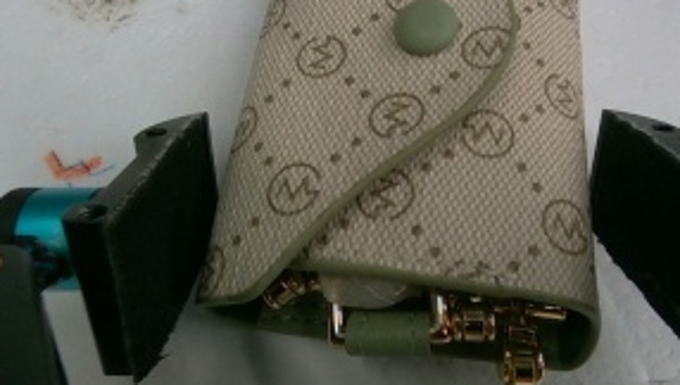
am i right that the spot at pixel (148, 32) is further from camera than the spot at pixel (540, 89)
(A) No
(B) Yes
B

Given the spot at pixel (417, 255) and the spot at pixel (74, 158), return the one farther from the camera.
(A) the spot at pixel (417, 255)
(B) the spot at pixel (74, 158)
B

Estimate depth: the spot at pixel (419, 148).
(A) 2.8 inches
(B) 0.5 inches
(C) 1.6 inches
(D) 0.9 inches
A

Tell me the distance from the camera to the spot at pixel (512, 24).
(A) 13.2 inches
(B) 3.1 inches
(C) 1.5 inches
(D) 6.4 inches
B

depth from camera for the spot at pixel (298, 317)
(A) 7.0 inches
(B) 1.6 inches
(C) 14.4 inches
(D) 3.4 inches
D

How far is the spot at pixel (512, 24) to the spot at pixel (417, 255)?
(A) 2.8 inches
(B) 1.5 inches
B

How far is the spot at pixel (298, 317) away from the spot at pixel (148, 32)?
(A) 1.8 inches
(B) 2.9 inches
B

